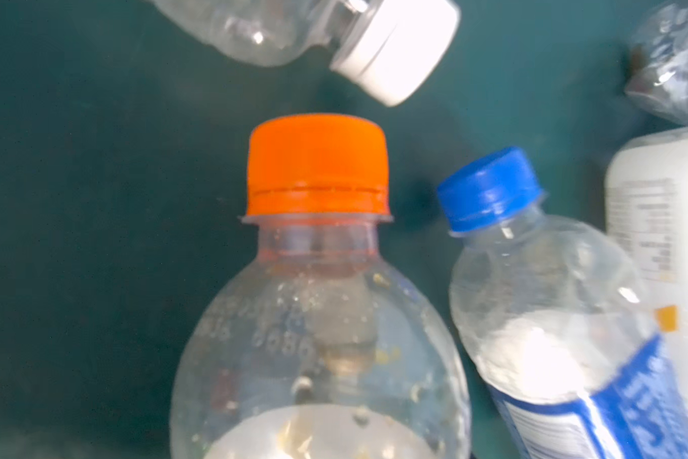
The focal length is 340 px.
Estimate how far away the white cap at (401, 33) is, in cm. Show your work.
True size ≈ 2.0 cm
Edges: (373, 13), (439, 60)
Apparent size = √((439 − 373)² + (60 − 13)²) = 81 px
Distance from the camera = focal length × true size / apparent size = 340 × 2.0 / 81 = 8.4 cm
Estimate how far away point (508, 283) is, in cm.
10.9
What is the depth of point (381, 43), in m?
0.084
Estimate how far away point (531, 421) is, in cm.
10.9
